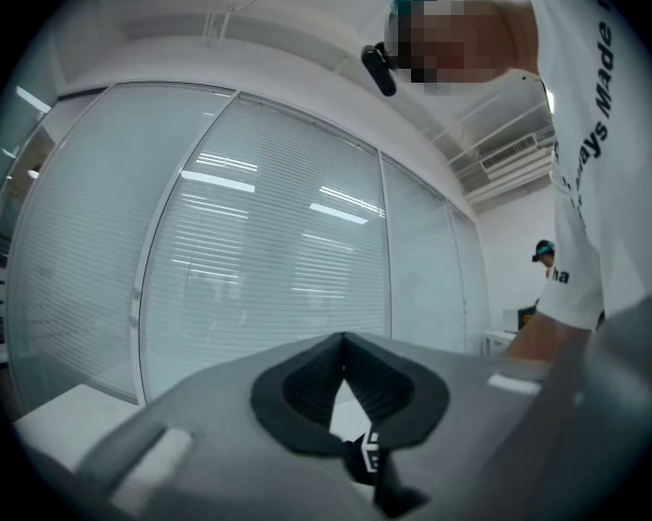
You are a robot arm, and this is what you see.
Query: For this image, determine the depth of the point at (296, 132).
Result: approximately 97.9 centimeters
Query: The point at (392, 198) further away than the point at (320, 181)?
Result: yes
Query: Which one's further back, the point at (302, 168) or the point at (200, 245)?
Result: the point at (302, 168)
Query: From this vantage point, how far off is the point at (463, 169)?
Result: approximately 241.3 centimeters
